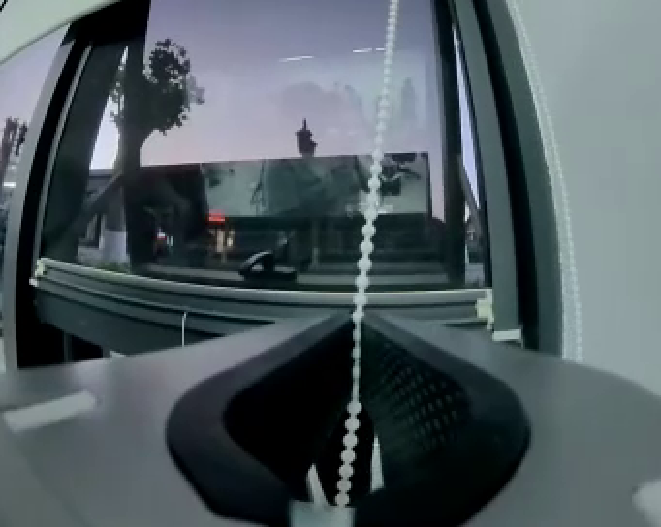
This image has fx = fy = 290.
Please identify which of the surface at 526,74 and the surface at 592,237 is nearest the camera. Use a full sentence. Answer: Weighing the surface at 526,74 against the surface at 592,237 for camera distance, the nearer is the surface at 592,237.
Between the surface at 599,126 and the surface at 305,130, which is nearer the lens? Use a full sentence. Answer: Depth-wise, of the surface at 305,130 and the surface at 599,126, the nearer is the surface at 599,126.
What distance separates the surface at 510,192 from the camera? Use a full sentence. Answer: The surface at 510,192 is at a depth of 30.1 cm.
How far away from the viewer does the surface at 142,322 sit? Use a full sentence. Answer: The surface at 142,322 appears at a camera distance of 42.7 cm.
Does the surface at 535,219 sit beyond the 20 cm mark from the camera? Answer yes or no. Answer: Yes.
